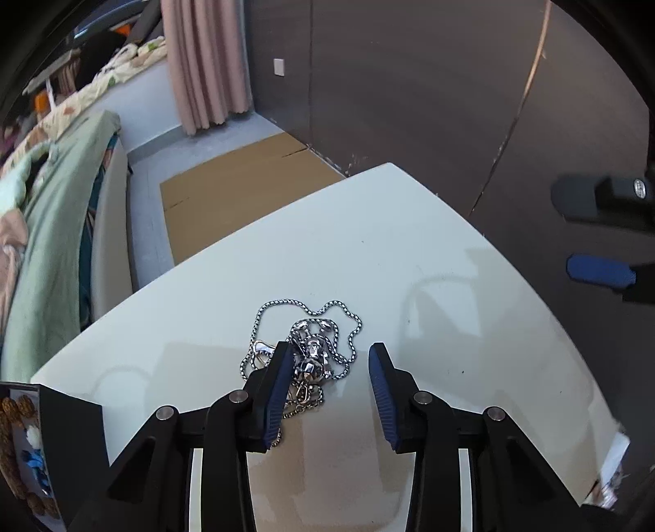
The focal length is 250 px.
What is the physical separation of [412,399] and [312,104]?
1.040m

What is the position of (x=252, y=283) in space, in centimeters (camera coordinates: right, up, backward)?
(-4.9, 0.1, -15.7)

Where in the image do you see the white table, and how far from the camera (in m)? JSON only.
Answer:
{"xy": [409, 254], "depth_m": 0.170}

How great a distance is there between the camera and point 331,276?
16.1 cm

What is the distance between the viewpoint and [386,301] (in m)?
0.153

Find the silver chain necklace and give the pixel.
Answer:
[305, 354]

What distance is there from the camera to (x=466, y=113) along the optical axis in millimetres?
385

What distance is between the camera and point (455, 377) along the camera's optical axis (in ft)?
0.421

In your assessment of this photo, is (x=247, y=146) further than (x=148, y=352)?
Yes

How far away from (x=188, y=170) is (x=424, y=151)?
1011mm

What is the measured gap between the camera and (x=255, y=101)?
3.886 feet

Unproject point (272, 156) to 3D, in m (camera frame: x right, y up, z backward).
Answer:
(-0.249, 0.561, -0.983)

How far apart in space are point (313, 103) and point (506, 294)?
979 millimetres

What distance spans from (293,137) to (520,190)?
3.405 ft

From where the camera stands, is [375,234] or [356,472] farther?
[375,234]

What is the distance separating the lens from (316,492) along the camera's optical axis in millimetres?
97

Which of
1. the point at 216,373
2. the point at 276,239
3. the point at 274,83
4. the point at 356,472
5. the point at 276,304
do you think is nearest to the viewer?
the point at 356,472

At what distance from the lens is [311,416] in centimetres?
11.9

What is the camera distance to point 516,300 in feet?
0.497
